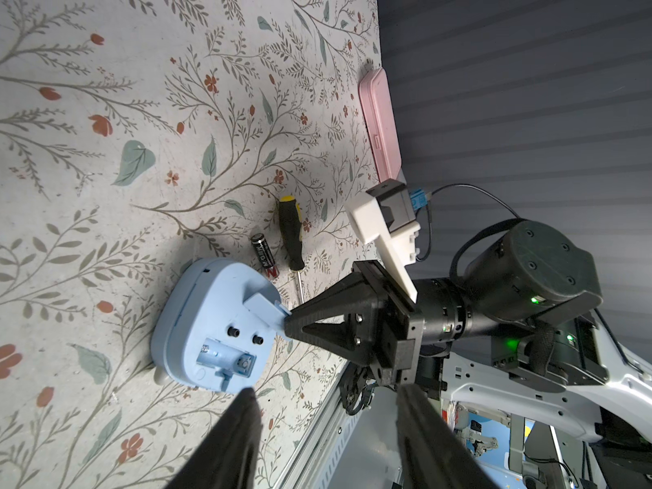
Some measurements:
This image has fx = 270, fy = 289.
what is distance of the screwdriver seen at (x=290, y=236) to the camera Answer: 302 millimeters
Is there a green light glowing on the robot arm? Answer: Yes, there is
Which is farther out, the surface at (x=401, y=438) or the surface at (x=18, y=78)? Answer: the surface at (x=18, y=78)
Length of the straight line joining the surface at (x=274, y=296) and the screwdriver seen at (x=290, y=236)? Answer: 76 millimeters
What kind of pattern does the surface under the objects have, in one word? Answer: Floral
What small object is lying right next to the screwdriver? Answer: A battery
Which one is more in the foreground, the surface at (x=291, y=291) or the surface at (x=274, y=296)? Answer: the surface at (x=274, y=296)
